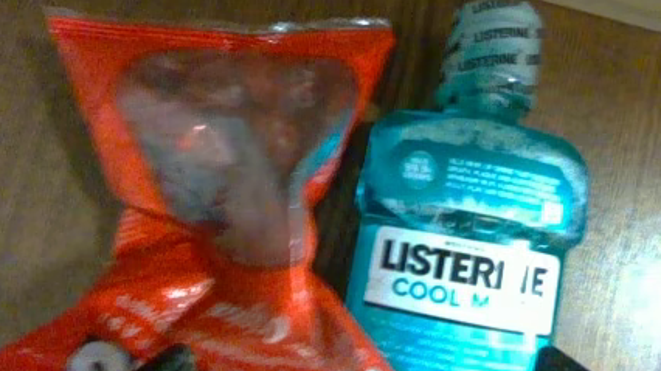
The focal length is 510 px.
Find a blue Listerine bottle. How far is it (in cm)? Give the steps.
Position in the image: (474, 187)
Opposite edges: (362, 224), (574, 244)
Apparent span = √((574 − 362)² + (244 − 224)²) = 213 px
True span ≈ 6.7 cm
Distance = focal length × true span / apparent span = 510 × 6.7 / 213 = 16.0 cm
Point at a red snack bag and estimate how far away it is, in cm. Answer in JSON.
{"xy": [221, 106], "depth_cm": 15.1}
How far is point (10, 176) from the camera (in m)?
0.191
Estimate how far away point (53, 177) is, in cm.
19.1
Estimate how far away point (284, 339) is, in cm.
13.0
